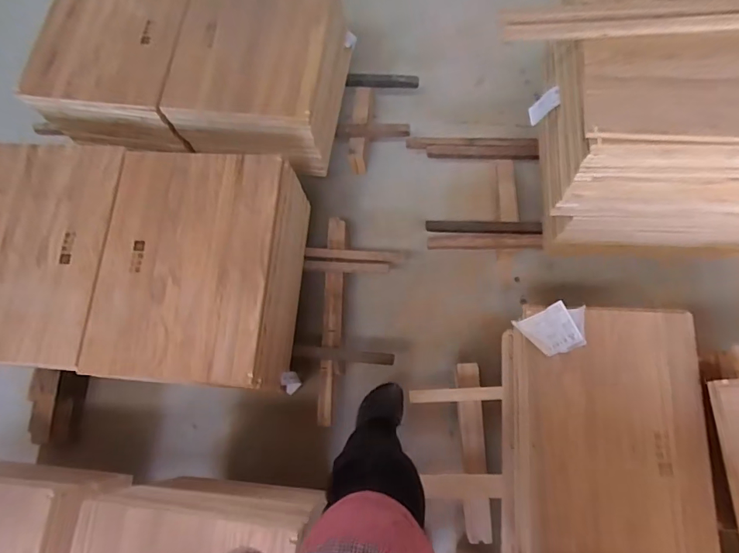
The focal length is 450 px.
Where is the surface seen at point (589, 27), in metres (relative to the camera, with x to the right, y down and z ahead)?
(0.343, -0.386, 0.718)

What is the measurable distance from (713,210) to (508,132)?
670 mm

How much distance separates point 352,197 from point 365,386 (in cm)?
53.2

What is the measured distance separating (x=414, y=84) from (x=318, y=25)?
344 mm

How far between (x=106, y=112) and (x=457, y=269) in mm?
925

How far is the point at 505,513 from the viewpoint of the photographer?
92.5 centimetres

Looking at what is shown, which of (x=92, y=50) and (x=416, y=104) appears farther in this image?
(x=416, y=104)

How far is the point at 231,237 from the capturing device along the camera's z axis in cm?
94.1

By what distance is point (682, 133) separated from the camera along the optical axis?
2.179 feet

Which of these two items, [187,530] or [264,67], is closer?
[187,530]

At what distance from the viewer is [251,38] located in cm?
109.9

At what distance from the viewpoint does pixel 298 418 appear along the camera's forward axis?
1.265m

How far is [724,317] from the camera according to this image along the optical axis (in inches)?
45.64

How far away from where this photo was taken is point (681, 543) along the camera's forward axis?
0.706 metres

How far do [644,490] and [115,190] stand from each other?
3.807ft

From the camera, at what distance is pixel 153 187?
98.8 cm

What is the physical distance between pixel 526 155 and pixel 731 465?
860 millimetres

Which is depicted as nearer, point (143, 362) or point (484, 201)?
point (143, 362)

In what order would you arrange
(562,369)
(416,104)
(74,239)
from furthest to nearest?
(416,104)
(74,239)
(562,369)

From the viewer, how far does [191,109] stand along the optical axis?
105.7 cm

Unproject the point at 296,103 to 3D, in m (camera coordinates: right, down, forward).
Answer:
(-0.158, -0.375, 1.016)

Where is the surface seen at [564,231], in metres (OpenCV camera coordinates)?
(0.420, -0.096, 0.973)

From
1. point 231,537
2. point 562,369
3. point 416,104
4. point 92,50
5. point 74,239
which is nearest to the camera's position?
point 231,537
